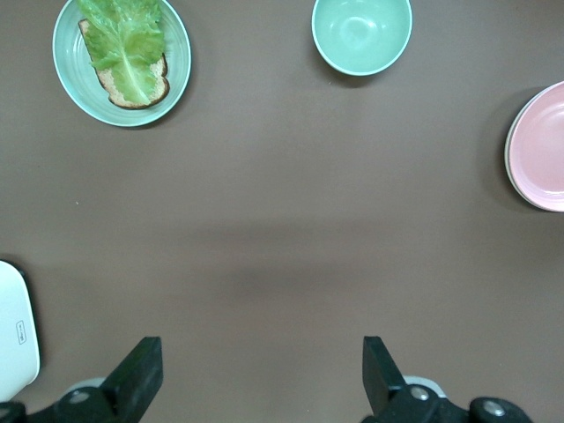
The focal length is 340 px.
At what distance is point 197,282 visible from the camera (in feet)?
1.884

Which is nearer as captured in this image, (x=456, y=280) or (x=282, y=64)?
(x=282, y=64)

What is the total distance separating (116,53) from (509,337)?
77.7 cm

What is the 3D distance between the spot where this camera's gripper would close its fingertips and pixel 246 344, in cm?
46.3

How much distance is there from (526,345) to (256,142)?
22.91 inches

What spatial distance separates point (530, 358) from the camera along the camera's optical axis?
0.597m

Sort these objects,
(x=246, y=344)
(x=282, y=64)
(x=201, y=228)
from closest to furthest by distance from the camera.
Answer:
(x=282, y=64)
(x=201, y=228)
(x=246, y=344)

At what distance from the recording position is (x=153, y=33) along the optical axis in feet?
1.570

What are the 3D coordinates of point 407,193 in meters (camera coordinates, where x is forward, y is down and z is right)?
(0.546, -0.035, 0.197)

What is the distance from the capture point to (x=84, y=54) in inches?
19.79

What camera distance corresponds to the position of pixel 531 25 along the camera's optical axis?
1.644 feet

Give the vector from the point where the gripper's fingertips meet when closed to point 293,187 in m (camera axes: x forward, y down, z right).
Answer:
(0.380, -0.107, 0.023)

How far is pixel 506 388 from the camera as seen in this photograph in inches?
23.90

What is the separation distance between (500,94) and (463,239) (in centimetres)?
23.0

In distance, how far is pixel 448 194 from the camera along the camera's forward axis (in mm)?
546

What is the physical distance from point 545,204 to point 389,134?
0.878 ft

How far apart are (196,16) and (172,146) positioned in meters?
0.195

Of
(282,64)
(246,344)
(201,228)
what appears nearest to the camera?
(282,64)

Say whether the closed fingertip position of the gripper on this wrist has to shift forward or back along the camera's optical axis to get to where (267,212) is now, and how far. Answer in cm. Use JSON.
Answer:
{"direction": "forward", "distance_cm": 38.8}

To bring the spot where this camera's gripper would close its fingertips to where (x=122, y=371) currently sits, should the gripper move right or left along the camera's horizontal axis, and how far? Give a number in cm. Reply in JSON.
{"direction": "left", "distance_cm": 4.7}

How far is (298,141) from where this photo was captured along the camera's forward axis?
0.532 m

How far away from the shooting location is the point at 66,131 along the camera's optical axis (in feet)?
1.743

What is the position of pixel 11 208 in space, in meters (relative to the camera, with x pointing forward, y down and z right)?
(0.554, -0.011, -0.447)

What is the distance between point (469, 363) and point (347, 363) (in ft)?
0.707

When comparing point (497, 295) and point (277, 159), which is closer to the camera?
point (277, 159)

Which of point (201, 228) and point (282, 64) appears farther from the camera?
point (201, 228)

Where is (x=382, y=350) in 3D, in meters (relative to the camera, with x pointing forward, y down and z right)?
(0.133, 0.053, 0.038)
